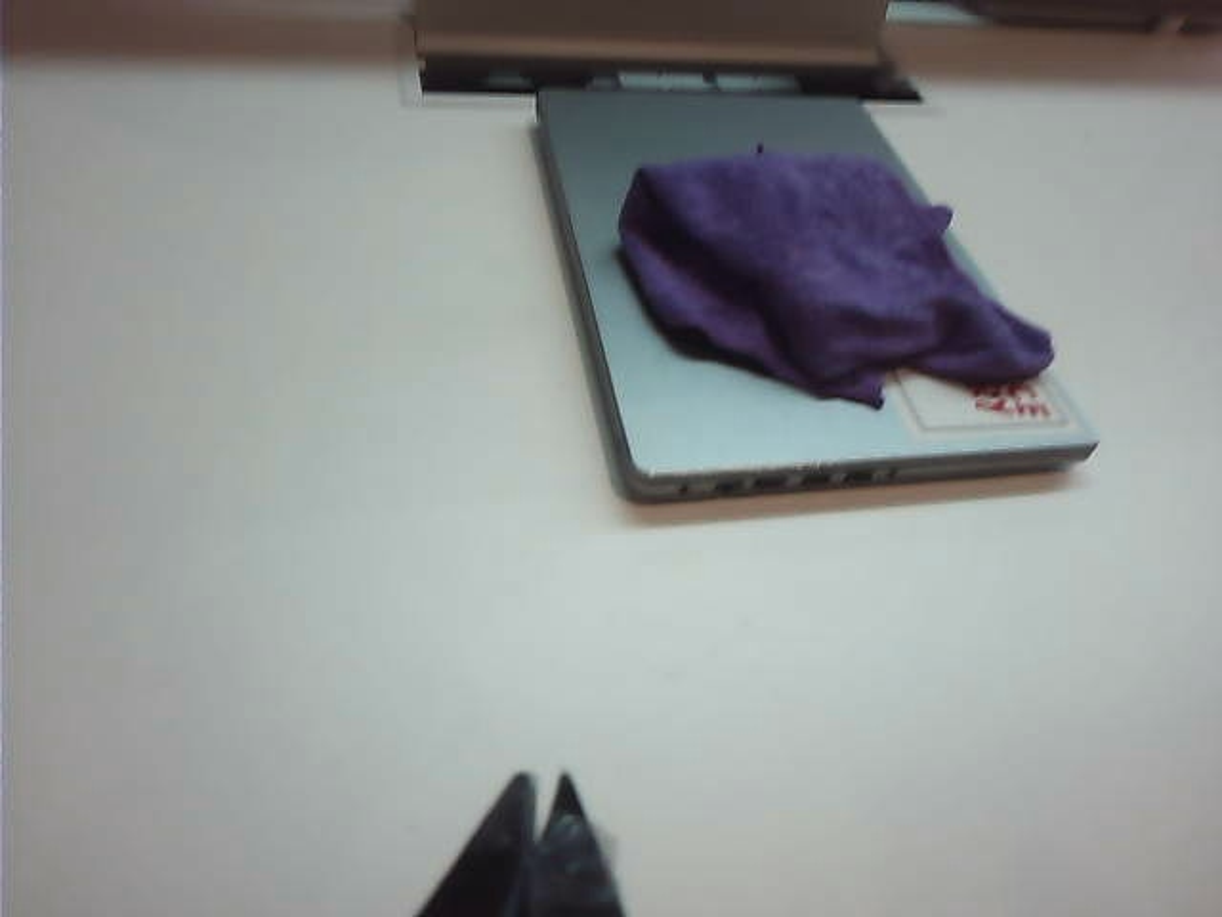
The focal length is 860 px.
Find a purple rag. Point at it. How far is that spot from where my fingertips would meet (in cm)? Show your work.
Where the fingertips would meet: at (542, 808), depth: about 9.5 cm
Purple rag: at (799, 262), depth: about 40.8 cm
Forward = object depth - fingertip depth = 40.8 - 9.5 = 31.3 cm
Right of the fingertips: about 9.0 cm
Down from the fingertips: about -13.1 cm
Distance = sqrt(forward^2 + right^2 + down^2) = sqrt(31.3^2 + 9.0^2 + (-13.1)^2) = 35.1 cm
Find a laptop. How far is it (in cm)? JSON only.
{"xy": [701, 425], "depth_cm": 38.8}
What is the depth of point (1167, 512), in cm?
41.4
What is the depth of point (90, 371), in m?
0.39
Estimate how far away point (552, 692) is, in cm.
31.8
